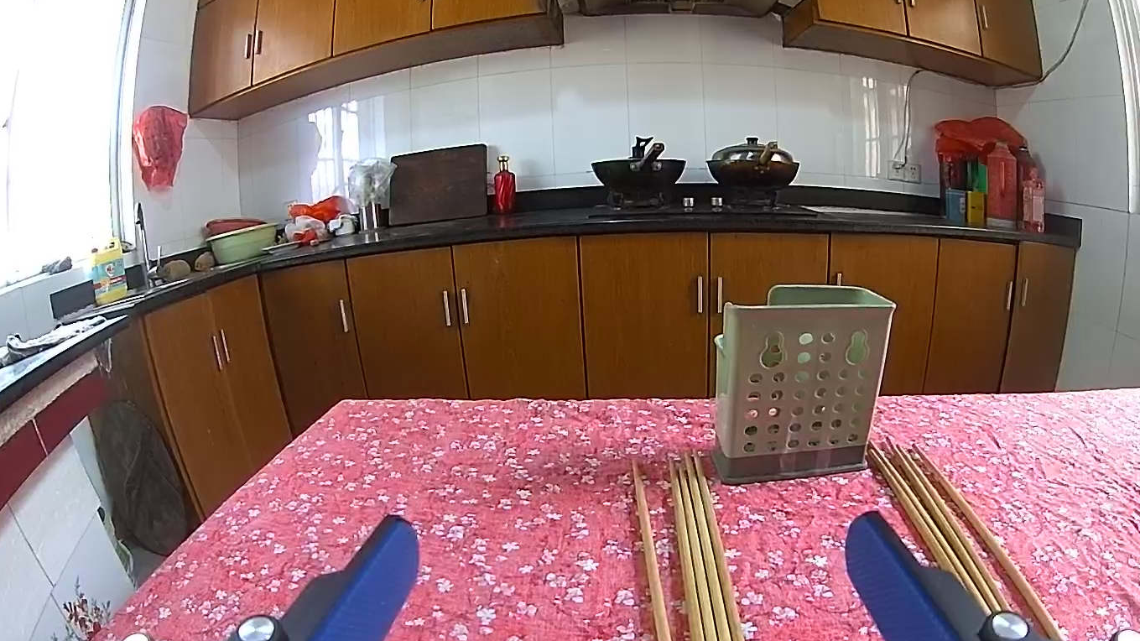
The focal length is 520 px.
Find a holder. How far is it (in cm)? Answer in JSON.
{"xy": [804, 392], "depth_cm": 37.6}
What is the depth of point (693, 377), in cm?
161.8
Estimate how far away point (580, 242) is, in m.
1.46
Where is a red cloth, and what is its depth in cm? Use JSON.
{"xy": [486, 585], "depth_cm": 29.3}
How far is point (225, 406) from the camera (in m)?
1.25
